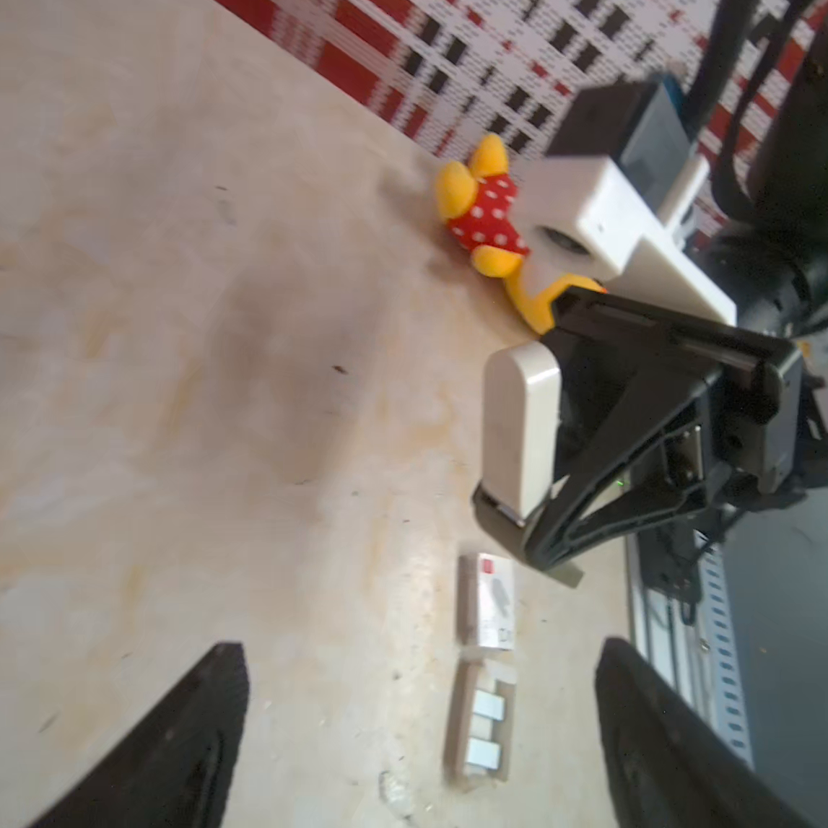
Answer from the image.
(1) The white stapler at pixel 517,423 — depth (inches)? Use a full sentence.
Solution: The white stapler at pixel 517,423 has a depth from the camera of 6.4 in.
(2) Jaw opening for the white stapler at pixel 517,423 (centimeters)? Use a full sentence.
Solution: To fit around the white stapler at pixel 517,423, the fingers should spread 2.6 cm.
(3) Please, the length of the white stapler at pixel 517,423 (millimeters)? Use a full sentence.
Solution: Based on the photo, the length of the white stapler at pixel 517,423 is estimated at 62 mm.
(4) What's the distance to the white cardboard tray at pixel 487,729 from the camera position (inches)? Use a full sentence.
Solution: In camera coordinates, the white cardboard tray at pixel 487,729 has a depth of 12.0 in.
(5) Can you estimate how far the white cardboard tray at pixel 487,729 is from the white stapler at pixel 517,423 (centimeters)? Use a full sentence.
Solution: Between the white stapler at pixel 517,423 and the white cardboard tray at pixel 487,729, the distance is 23.6 cm.
